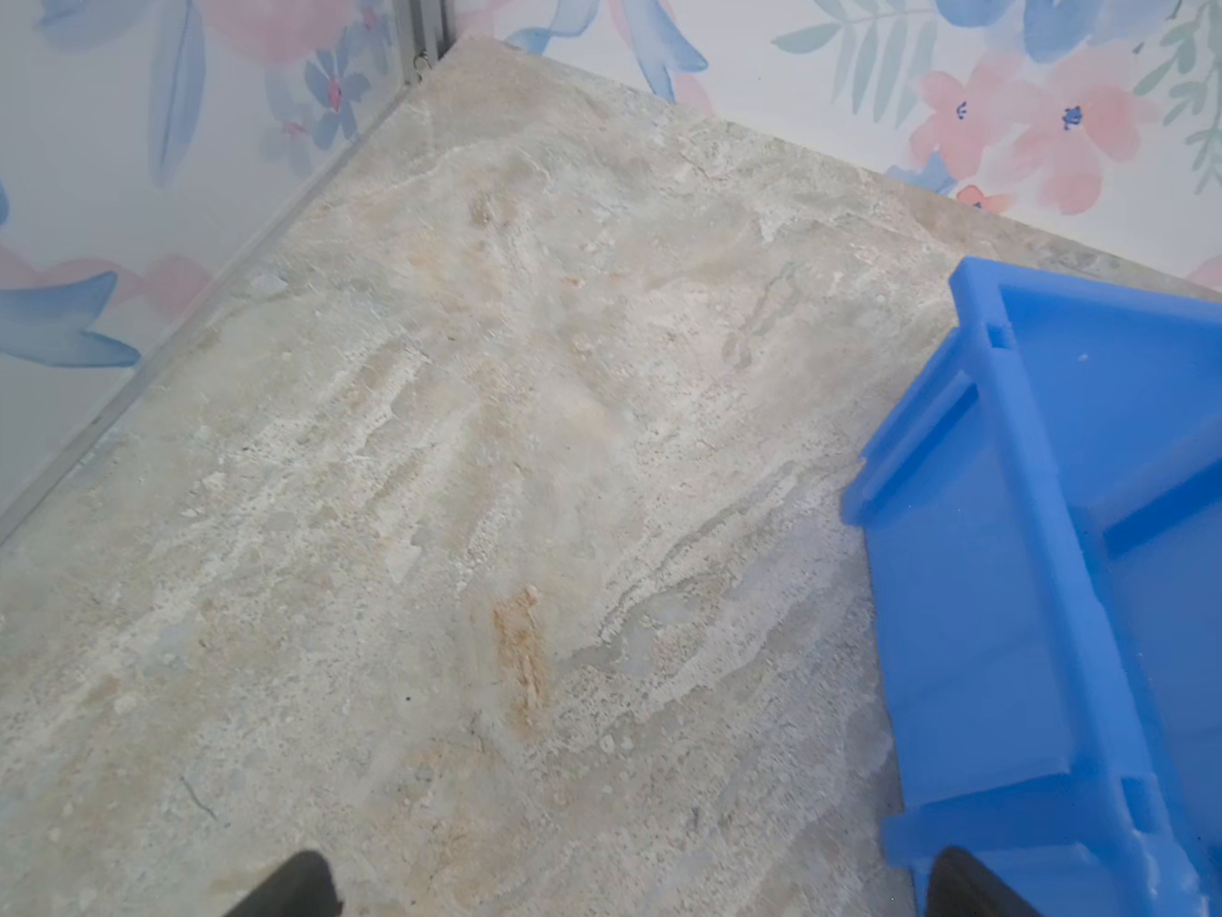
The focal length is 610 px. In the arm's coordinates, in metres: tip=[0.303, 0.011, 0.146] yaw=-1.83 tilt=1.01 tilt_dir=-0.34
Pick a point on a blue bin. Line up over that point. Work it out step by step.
Blue bin: at (1203, 620)
Spot straight below the gripper: (574, 908)
Error right in the image ~ 0.258 m
Error up in the image ~ 0.096 m
Image right, in the arm's axes = (cos(yaw), sin(yaw)) = (cos(-1.83), sin(-1.83)) = (-0.256, -0.967)
Image up, in the arm's axes = (-sin(yaw), cos(yaw)) = (0.967, -0.256)
Move = error right * image right + error up * image up = 0.258 * (-0.256, -0.967) + 0.096 * (0.967, -0.256) = (0.027, -0.274) m
Target = tip + move = (0.303, 0.011) + (0.027, -0.274) = (0.330, -0.263) m
Length of the move = sqrt(0.027**2 + (-0.274)**2) = 0.275 m
Lined up before moving (within 0.02 m)? 0.275 >= 0.02, so no
